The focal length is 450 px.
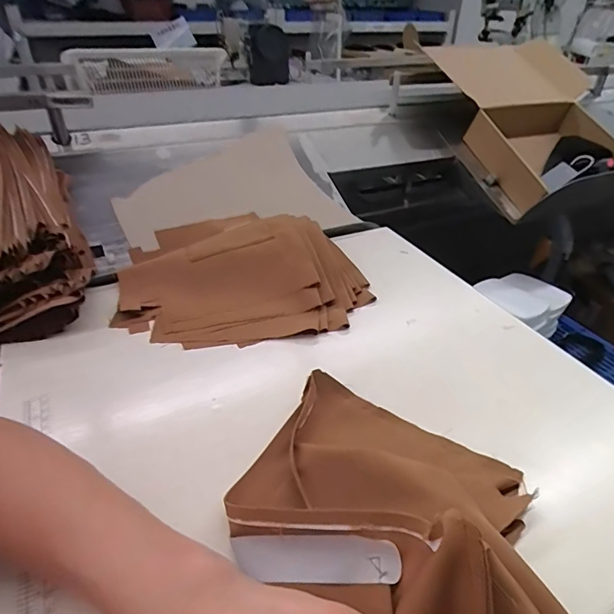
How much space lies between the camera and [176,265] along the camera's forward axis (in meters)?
0.564

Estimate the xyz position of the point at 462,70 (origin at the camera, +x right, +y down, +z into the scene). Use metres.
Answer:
(0.465, -0.707, 1.338)

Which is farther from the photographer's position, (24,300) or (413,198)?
(413,198)

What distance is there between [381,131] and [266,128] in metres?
0.324

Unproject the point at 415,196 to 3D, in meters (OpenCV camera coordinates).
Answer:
(0.621, -0.635, 2.567)

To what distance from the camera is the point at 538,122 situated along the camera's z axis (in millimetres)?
1202

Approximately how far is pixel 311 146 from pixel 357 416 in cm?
83.7

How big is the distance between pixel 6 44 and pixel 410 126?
5.175 ft

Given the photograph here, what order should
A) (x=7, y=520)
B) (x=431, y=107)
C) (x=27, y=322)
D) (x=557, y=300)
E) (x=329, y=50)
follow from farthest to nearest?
(x=329, y=50), (x=431, y=107), (x=557, y=300), (x=27, y=322), (x=7, y=520)

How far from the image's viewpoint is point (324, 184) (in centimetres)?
95.8

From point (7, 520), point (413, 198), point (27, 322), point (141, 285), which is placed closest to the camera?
point (7, 520)

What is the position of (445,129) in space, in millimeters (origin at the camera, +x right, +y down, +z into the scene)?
(373, -477, 1201)

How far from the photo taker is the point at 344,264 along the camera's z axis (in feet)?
1.957

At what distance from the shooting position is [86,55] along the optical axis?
1306 millimetres

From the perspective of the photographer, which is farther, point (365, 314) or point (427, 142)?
point (427, 142)

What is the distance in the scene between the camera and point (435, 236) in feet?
6.606

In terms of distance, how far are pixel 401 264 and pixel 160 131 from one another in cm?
58.8

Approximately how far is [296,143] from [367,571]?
0.877 metres

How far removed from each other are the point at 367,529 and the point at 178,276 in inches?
15.13

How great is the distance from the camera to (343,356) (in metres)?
0.489

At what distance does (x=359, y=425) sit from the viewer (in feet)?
1.287

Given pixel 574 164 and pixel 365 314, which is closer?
pixel 365 314

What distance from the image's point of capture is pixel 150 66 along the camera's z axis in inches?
53.34
